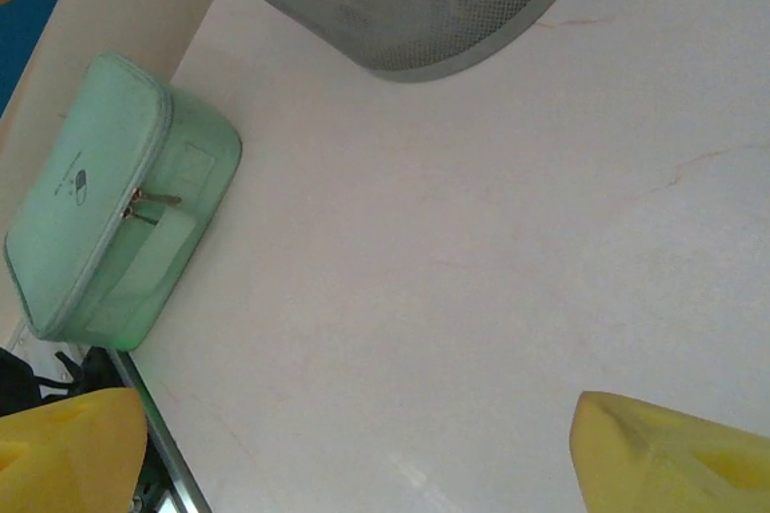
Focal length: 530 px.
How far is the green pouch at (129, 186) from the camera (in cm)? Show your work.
Physical size: about 24.3 cm
Edges: (53, 340), (177, 90)
Apparent size = sqrt((177 - 53)^2 + (340 - 90)^2) = 279 px
Depth = focal length * physical size / apparent size = 530 * 24.3 / 279 = 46.2 cm
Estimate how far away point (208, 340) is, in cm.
44.8
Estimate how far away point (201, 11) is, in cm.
67.8
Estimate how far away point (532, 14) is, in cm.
31.9
